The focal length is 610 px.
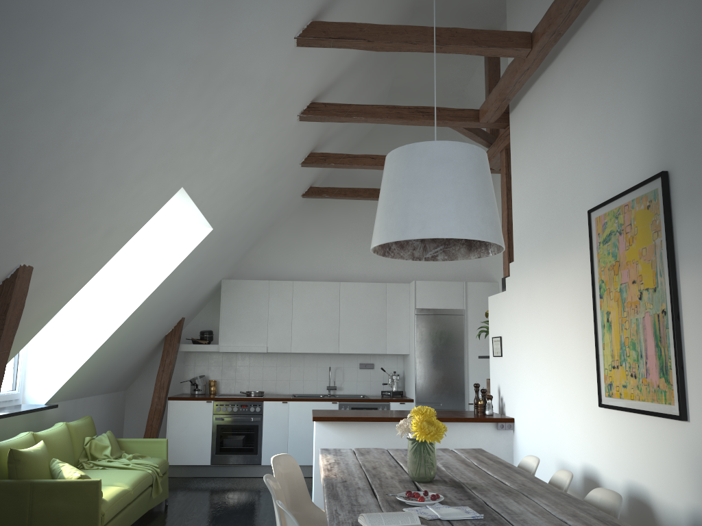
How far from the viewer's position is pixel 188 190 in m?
4.49

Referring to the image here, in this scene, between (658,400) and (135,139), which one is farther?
(135,139)

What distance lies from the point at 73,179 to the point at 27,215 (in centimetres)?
28

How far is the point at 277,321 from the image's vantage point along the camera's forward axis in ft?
25.1

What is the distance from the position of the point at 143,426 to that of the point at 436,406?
373cm

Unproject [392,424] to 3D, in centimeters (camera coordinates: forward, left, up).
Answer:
(504, -34, -134)

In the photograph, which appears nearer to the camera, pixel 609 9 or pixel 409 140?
pixel 609 9

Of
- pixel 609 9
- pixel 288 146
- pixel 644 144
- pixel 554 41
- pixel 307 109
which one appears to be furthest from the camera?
pixel 288 146

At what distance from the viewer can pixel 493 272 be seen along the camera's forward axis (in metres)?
7.89

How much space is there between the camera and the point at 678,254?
2865 millimetres

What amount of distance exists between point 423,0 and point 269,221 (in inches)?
124

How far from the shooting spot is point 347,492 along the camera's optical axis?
2.78 meters

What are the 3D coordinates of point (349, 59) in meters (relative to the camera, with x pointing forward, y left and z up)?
(5.39, 0.02, 1.81)

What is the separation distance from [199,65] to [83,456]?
146 inches

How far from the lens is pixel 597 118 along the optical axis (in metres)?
3.71

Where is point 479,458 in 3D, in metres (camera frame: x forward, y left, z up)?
(3.78, -0.80, -1.22)

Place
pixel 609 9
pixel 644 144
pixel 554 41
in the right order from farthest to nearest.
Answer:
1. pixel 554 41
2. pixel 609 9
3. pixel 644 144

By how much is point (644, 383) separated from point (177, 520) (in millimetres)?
3995

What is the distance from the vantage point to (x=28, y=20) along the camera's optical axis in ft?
6.83

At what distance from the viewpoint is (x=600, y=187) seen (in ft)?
12.0

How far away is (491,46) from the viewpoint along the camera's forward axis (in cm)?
413

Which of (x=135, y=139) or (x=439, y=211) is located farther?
(x=135, y=139)

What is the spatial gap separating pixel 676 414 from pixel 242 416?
5.29 metres
